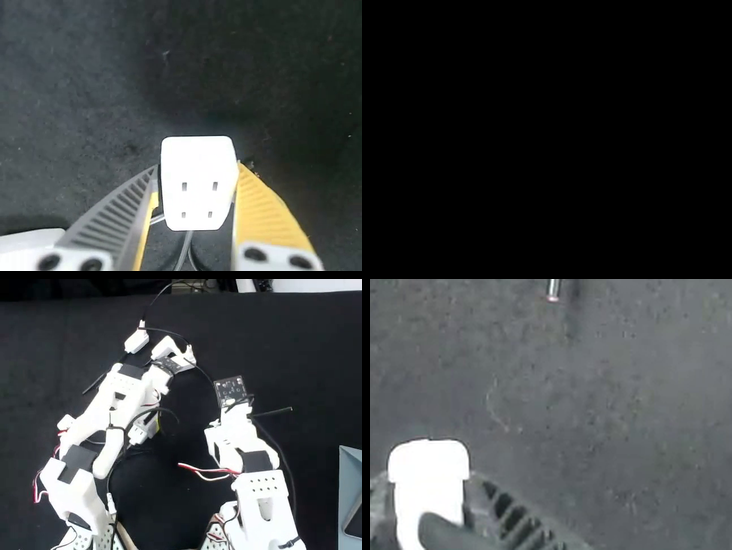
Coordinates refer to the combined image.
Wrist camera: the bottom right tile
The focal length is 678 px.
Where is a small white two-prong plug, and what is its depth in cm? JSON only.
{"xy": [426, 495], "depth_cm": 12.6}
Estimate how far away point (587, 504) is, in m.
0.18
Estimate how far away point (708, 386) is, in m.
0.19
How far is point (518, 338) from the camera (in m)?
0.19
